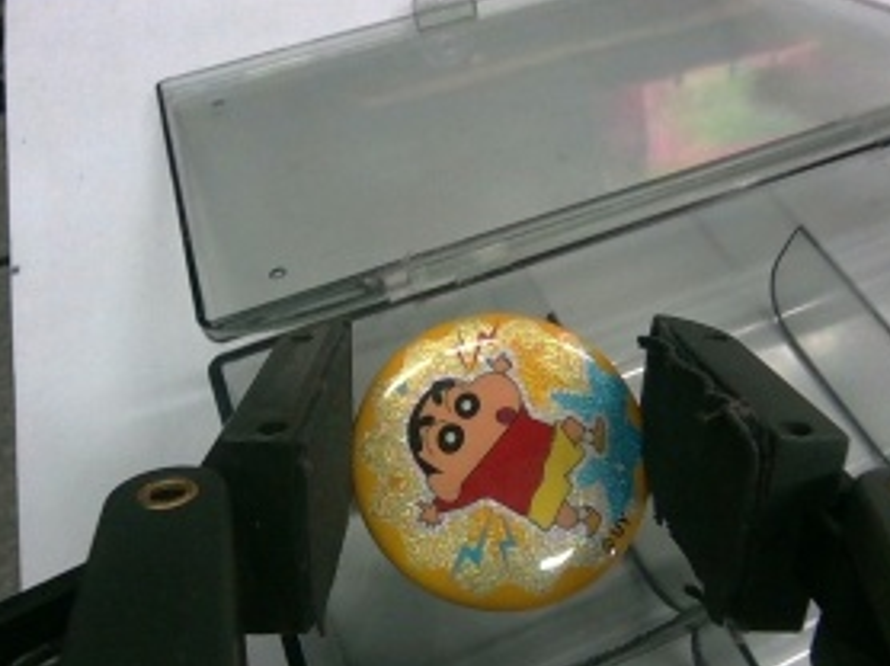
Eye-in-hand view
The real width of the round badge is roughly 3.7 cm.
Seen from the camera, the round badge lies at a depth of 8.9 cm.
